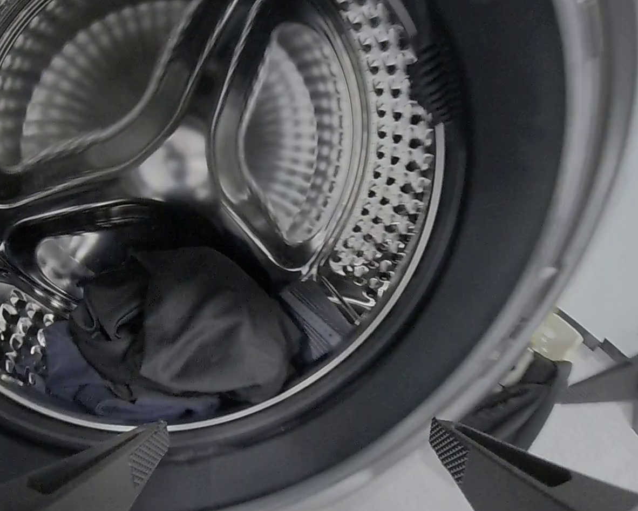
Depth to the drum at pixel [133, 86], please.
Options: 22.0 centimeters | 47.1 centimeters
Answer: 22.0 centimeters
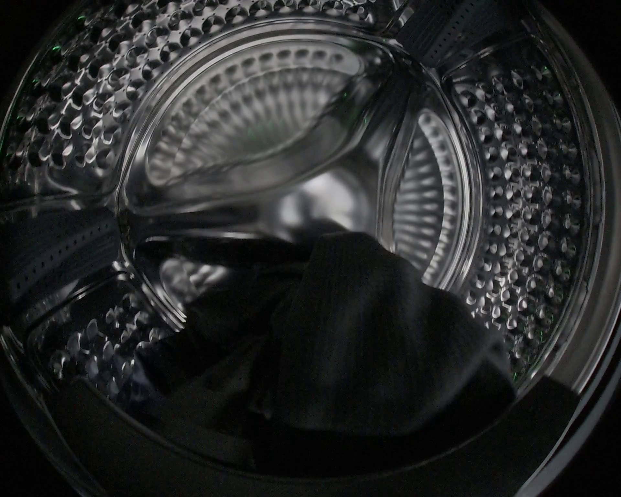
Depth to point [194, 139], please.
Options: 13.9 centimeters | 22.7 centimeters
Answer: 13.9 centimeters
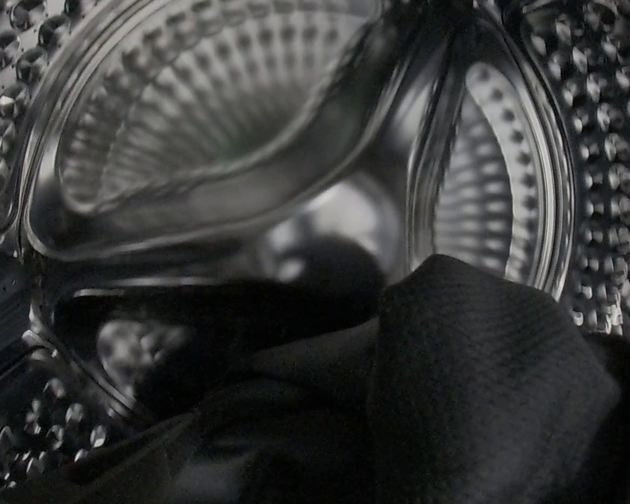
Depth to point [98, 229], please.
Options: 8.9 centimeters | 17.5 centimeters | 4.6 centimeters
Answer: 17.5 centimeters
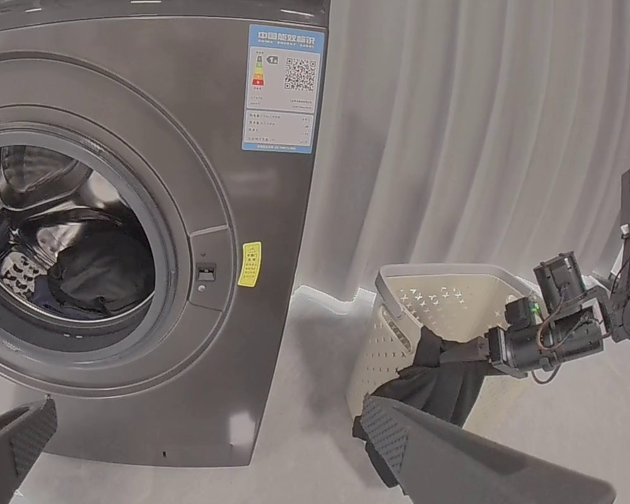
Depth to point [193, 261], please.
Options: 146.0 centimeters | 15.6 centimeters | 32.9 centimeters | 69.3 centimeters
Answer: 32.9 centimeters
